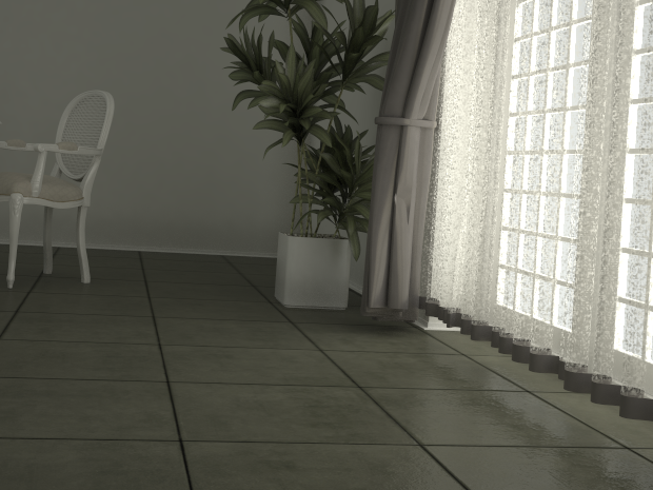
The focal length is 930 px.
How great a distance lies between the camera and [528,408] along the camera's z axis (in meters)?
2.96

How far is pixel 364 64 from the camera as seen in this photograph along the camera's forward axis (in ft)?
14.7

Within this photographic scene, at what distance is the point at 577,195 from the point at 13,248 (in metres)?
2.90

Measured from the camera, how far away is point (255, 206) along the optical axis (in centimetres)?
714

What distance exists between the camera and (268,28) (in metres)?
7.03

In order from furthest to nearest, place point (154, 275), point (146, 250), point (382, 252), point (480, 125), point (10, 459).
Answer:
point (146, 250)
point (154, 275)
point (382, 252)
point (480, 125)
point (10, 459)

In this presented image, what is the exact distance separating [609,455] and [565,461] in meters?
0.16

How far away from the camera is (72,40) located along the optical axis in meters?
6.72

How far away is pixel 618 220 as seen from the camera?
8.57ft

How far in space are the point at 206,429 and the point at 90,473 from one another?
45 centimetres

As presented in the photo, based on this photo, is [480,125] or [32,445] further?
[480,125]

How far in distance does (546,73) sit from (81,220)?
283 centimetres

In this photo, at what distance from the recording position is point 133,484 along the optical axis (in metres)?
2.00

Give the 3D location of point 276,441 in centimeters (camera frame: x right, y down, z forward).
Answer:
(-13, 49, 240)

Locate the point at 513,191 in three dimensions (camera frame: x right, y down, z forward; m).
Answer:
(0.65, -0.19, 3.26)

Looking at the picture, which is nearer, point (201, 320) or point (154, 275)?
point (201, 320)

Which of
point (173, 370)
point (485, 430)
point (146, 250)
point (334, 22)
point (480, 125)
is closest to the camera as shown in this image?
point (485, 430)

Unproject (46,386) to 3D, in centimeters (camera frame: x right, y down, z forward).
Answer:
(-83, 42, 276)

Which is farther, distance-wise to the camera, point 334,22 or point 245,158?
point 245,158

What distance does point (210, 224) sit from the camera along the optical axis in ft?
23.2

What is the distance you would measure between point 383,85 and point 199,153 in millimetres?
3224

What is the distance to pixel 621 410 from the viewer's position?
8.31 feet

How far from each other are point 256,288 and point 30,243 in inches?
91.8
